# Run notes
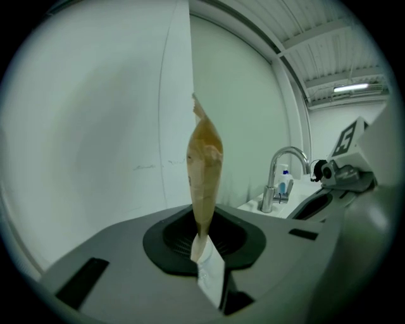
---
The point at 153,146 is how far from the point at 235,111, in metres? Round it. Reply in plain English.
My estimate is 0.50 meters.
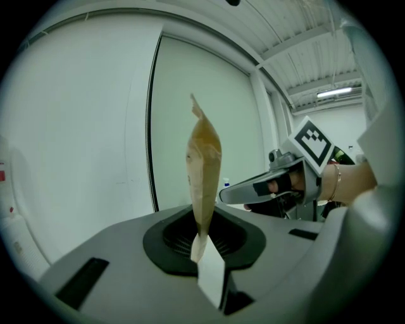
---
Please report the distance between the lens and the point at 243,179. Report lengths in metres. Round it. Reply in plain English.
Looks like 0.98 meters.
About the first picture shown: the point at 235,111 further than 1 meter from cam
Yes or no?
No.
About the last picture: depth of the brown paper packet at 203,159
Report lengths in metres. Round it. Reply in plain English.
About 0.06 meters from the camera.
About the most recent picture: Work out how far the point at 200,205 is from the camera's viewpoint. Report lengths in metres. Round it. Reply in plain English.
About 0.07 meters from the camera.
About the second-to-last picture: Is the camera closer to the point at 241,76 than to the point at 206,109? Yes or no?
No.
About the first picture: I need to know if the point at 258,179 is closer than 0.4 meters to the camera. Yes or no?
No.
